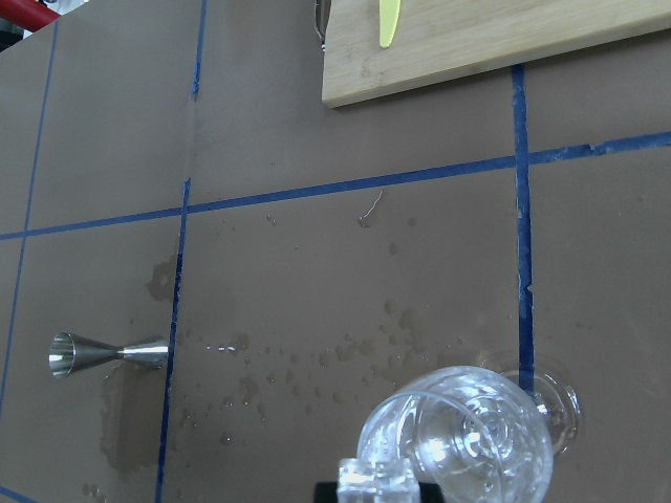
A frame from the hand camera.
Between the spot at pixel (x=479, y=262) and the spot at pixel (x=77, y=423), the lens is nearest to the spot at pixel (x=479, y=262).
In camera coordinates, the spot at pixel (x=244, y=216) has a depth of 54.6 cm.
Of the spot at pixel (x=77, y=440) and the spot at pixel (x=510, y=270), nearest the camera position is the spot at pixel (x=510, y=270).
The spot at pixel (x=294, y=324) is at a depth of 48.5 cm.
